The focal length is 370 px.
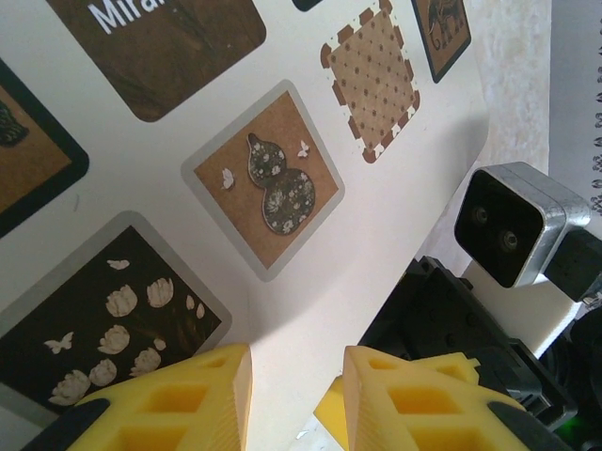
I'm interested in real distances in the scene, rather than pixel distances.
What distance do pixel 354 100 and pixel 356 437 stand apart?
8.9cm

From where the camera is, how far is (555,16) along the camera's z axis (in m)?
0.502

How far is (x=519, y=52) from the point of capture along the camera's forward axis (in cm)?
40.3

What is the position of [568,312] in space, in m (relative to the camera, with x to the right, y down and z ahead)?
(0.112, 0.034, 0.150)

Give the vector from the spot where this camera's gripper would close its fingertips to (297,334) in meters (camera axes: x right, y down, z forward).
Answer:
(0.000, -0.004, 0.013)

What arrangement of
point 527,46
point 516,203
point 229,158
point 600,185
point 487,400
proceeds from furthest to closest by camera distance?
point 600,185, point 527,46, point 516,203, point 229,158, point 487,400

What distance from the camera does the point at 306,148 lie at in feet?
0.330

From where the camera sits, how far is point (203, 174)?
82 mm

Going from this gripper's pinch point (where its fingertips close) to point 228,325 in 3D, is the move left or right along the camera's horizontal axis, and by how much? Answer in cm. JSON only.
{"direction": "left", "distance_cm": 1.7}

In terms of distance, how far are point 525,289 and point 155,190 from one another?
0.158 metres

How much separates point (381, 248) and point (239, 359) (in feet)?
0.220

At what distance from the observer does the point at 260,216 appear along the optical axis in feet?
0.306

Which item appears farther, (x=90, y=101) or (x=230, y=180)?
(x=230, y=180)

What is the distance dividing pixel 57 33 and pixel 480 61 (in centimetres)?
37.5

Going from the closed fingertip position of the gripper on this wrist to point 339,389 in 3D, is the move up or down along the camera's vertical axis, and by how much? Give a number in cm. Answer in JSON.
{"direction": "down", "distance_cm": 2.1}

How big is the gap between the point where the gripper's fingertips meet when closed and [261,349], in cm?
1.1

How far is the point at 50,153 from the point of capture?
6.3 cm

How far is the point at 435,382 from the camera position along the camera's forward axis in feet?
0.233

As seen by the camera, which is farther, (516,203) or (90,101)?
(516,203)

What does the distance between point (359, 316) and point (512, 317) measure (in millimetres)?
86

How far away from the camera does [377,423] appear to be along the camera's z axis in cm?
6.0

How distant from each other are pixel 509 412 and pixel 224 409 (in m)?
0.048

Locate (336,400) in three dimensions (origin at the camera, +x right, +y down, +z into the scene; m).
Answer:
(0.014, 0.060, 0.128)

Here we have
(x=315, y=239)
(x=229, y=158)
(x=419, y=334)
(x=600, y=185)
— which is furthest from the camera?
(x=600, y=185)

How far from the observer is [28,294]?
0.207ft

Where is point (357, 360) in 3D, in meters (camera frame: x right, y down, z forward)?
(0.014, 0.029, 0.081)

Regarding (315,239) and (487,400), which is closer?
(487,400)
